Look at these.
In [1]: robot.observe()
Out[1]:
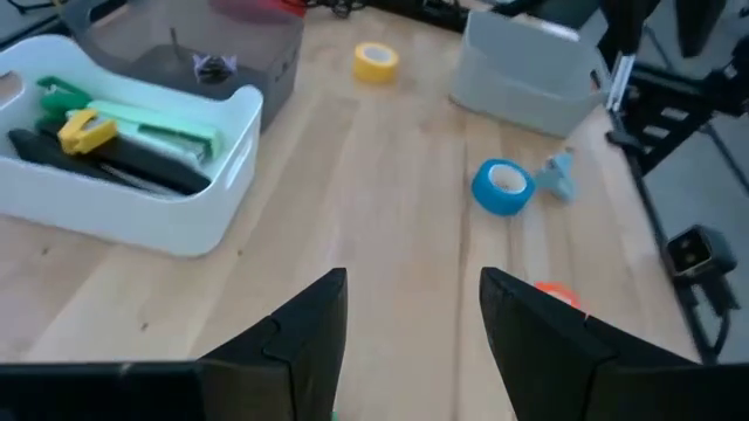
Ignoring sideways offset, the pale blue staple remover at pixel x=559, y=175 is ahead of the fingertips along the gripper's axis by 332 mm.
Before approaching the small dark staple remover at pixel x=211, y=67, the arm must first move 204 mm left and 67 mm up.
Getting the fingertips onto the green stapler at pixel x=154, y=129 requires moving 214 mm left, 12 mm up and 249 mm forward.
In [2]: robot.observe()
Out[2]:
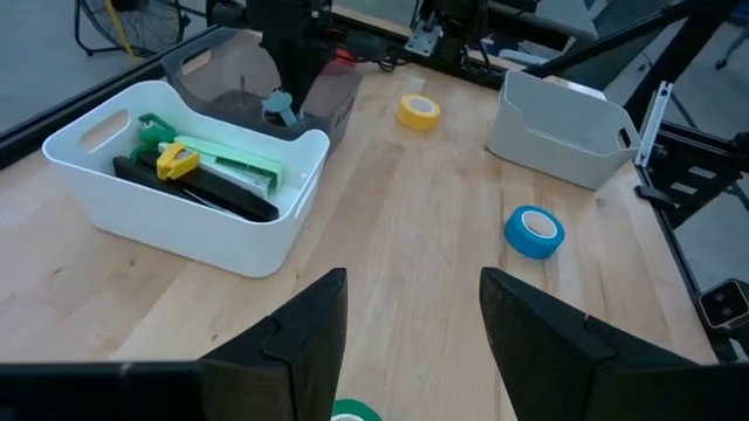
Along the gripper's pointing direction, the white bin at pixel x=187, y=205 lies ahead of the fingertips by 163 mm.
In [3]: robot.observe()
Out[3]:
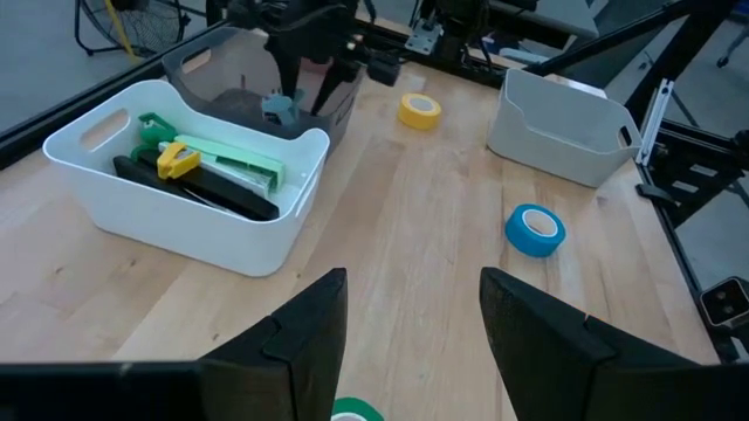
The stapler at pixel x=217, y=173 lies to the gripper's left.
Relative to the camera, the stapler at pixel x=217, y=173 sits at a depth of 360 mm.
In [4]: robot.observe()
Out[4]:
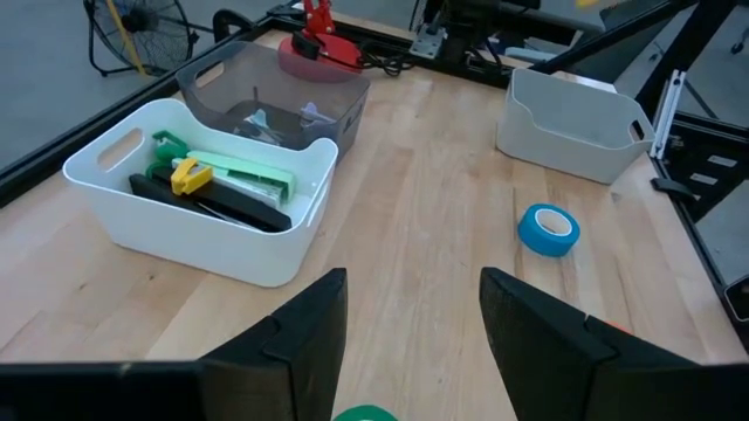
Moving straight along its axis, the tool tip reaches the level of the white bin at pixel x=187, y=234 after 179 mm.
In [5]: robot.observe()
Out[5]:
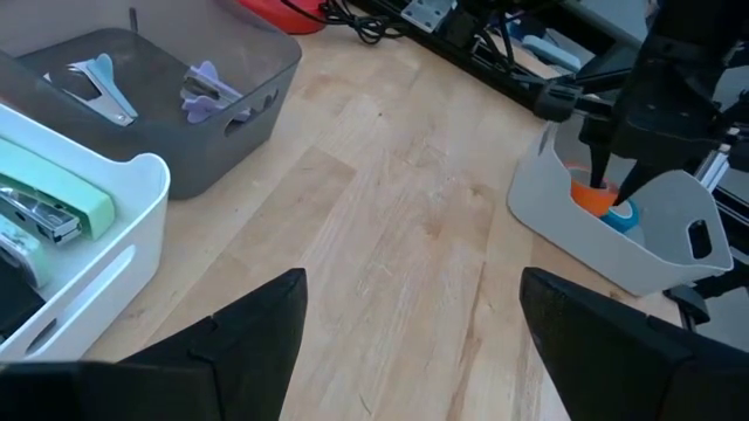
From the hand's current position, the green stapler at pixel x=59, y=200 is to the left.
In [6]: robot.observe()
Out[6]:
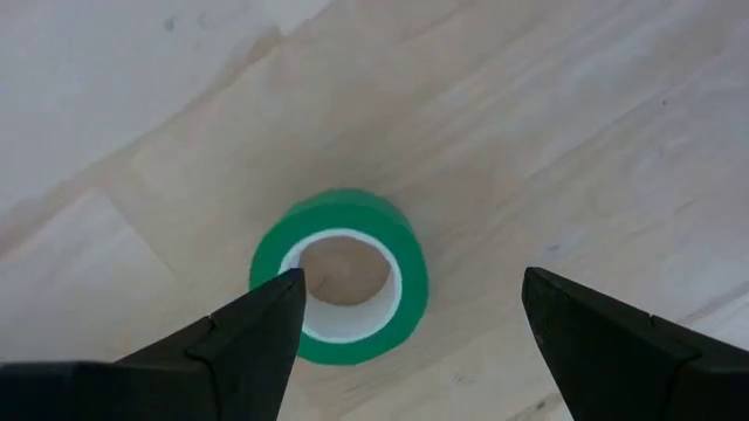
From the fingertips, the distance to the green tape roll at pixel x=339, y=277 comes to 56 mm.
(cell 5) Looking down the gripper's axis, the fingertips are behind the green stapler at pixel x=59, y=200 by 102 mm.
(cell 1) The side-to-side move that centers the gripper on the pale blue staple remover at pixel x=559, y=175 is 200 mm right.
